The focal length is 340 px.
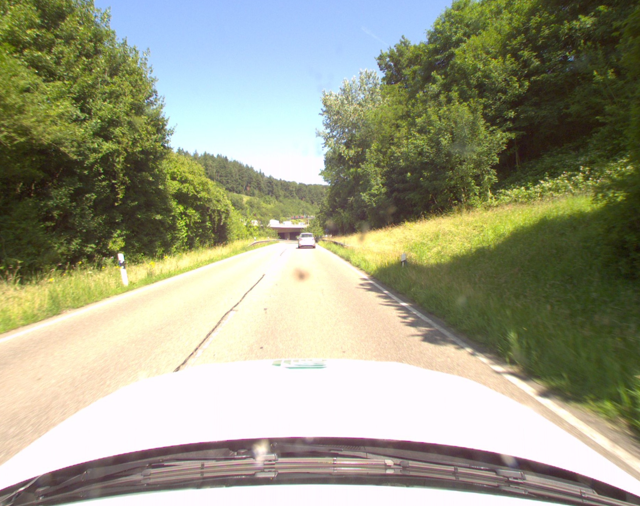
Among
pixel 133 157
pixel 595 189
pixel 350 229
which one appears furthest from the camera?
pixel 350 229

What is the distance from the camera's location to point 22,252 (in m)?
8.63

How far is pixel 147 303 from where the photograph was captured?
7.55 metres

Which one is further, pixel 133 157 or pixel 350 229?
pixel 350 229

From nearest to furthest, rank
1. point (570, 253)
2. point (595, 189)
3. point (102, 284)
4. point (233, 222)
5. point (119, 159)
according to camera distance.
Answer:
point (595, 189) < point (570, 253) < point (102, 284) < point (119, 159) < point (233, 222)

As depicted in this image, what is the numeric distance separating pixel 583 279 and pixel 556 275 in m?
0.76

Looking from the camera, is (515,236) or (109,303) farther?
(515,236)

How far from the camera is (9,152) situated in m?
7.78

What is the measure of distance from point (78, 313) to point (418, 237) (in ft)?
53.7

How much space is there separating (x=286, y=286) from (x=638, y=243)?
7565 mm

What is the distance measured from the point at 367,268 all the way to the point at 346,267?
204 cm

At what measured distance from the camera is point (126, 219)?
44.5 feet

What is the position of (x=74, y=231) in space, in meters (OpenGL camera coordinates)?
(-8.17, 0.70, -10.64)

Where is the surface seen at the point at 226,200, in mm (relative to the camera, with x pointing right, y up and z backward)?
(-7242, 3989, -25241)

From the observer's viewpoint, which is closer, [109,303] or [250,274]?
[109,303]

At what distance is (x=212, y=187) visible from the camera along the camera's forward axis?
23862 millimetres

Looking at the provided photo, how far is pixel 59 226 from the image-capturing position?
10.0m

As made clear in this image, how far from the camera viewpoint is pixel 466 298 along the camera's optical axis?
20.5 ft

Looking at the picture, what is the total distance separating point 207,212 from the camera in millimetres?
23862

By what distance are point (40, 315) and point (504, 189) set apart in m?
25.1

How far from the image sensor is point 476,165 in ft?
75.2

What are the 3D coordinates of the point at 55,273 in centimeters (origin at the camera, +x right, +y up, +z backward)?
(-762, -58, -927)

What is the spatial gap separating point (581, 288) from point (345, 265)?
31.9 ft
